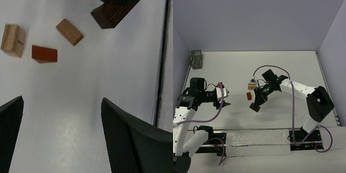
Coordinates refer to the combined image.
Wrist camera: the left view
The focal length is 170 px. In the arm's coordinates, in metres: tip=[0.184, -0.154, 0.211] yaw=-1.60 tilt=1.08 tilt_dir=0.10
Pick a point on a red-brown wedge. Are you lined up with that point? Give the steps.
Red-brown wedge: at (44, 54)
Spot straight below the gripper: (89, 108)
Error right in the image ≈ -0.090 m
Error up in the image ≈ 0.112 m
Image right, in the arm's axes = (cos(yaw), sin(yaw)) = (cos(-1.60), sin(-1.60)) = (-0.029, -1.000)
Image up, in the arm's axes = (-sin(yaw), cos(yaw)) = (1.000, -0.029)
Move = error right × image right + error up × image up = -0.090 × (-0.029, -1.000) + 0.112 × (1.000, -0.029) = (0.115, 0.087) m
Goal = tip + move = (0.184, -0.154) + (0.115, 0.087) = (0.299, -0.067) m
Distance to move = √(0.115² + 0.087²) = 0.144 m
Lined up (within 0.02 m)? 0.144 ≥ 0.02, so no
